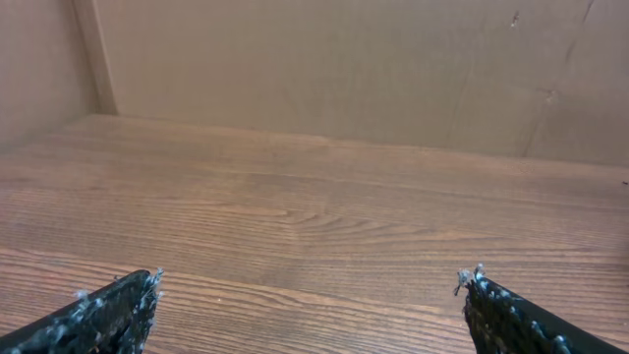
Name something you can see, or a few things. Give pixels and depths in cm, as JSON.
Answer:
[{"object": "cardboard wall", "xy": [344, 69], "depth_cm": 56.1}]

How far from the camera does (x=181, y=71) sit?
60.7cm

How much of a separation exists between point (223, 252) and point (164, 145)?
0.309m

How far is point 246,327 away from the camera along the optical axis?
26.9 centimetres

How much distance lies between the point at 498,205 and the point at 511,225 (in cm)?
4.6

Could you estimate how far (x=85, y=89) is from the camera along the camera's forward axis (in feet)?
2.160

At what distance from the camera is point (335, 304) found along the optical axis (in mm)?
294

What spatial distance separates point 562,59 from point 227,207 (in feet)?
1.858

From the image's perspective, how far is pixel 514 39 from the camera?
0.501 metres

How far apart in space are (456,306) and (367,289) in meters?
0.084

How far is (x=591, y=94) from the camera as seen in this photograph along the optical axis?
0.527m

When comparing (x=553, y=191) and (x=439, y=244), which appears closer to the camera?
(x=439, y=244)

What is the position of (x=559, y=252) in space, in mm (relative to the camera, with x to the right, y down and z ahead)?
(285, 87, 369)

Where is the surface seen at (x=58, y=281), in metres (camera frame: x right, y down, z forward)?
(-0.245, 0.099, 0.301)

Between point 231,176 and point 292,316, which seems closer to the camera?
point 292,316

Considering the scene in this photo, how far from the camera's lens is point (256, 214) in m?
0.404

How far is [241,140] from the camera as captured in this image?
595 mm

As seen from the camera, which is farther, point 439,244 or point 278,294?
point 439,244
